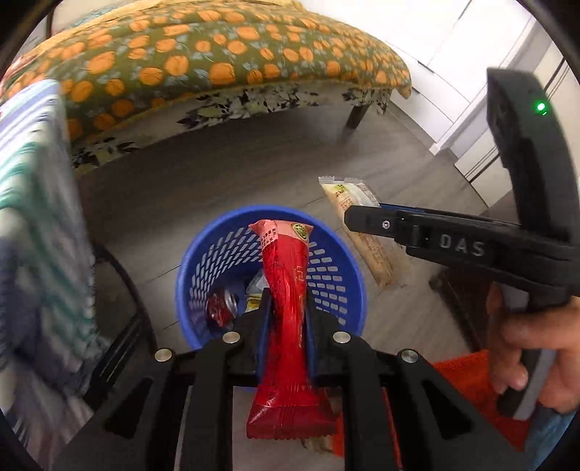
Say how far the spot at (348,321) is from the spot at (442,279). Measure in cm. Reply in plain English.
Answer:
The Euclidean distance from the spot at (348,321) to the spot at (442,279) measures 58.9 cm.
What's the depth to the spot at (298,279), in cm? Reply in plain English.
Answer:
From the lens, the spot at (298,279) is about 10.9 cm away.
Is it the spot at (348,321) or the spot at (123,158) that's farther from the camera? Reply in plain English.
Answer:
Of the spot at (348,321) and the spot at (123,158), the more remote from the camera is the spot at (123,158).
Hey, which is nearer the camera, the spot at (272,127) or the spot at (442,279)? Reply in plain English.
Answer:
Comparing the spot at (272,127) and the spot at (442,279), the smaller distance from the camera belongs to the spot at (442,279).
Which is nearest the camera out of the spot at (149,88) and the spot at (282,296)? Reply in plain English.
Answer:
In the comparison between the spot at (149,88) and the spot at (282,296), the closer to the camera is the spot at (282,296).
